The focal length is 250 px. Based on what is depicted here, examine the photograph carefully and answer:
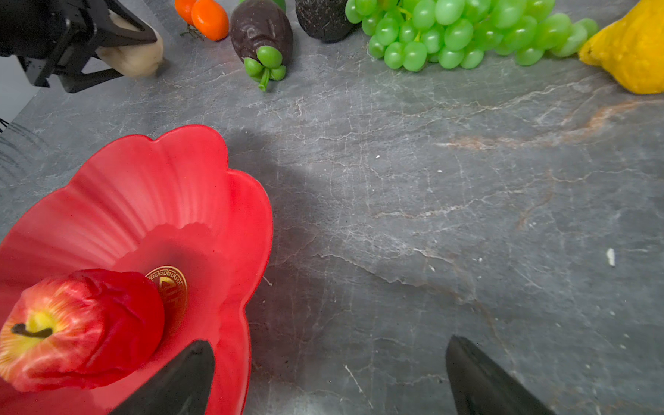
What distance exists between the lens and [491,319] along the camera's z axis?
5.48 inches

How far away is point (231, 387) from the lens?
4.93 inches

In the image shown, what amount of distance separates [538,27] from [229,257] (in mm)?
264

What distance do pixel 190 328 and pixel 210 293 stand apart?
0.083ft

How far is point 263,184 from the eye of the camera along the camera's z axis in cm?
21.9

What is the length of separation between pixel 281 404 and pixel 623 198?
228 millimetres

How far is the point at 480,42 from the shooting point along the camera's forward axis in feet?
0.609

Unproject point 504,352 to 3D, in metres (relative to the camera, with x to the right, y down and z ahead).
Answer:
(0.090, 0.071, 0.132)

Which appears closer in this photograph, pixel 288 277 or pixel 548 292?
pixel 548 292

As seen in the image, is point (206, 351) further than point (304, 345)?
No

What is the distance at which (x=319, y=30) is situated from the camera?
0.245 metres

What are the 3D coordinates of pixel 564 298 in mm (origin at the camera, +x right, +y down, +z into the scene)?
(123, 45, 134)

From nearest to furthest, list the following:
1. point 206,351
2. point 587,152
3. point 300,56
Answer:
point 206,351, point 587,152, point 300,56

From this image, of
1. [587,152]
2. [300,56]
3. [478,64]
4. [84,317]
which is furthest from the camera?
[300,56]

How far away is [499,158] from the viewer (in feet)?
0.568

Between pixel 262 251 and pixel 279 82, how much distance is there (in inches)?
7.85

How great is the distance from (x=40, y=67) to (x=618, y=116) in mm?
484

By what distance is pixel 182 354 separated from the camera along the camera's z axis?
0.267 ft

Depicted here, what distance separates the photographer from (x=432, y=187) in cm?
17.8

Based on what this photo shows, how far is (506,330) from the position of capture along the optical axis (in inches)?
5.34

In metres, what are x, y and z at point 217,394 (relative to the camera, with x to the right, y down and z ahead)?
(-0.066, 0.101, 0.143)

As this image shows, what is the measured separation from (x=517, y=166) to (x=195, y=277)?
245 millimetres

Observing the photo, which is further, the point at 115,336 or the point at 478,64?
the point at 478,64
